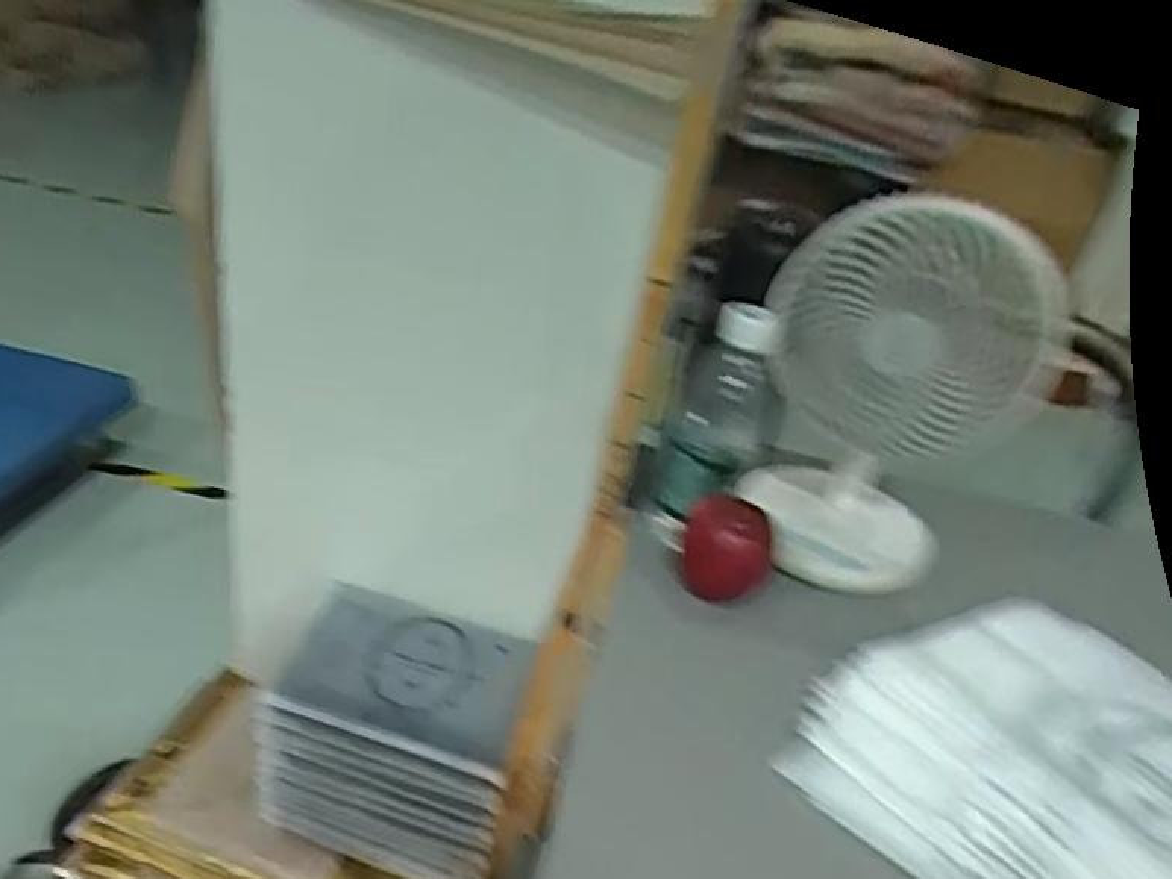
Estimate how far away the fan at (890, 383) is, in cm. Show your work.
Endpoints: (900, 193), (900, 589)
Actual size ~ 26.5 cm
Size in pixels = 589 - 193 = 396 px
Focal length ~ 900 px
Depth = focal length * actual size / size in pixels = 900 * 26.5 / 396 = 60.2 cm
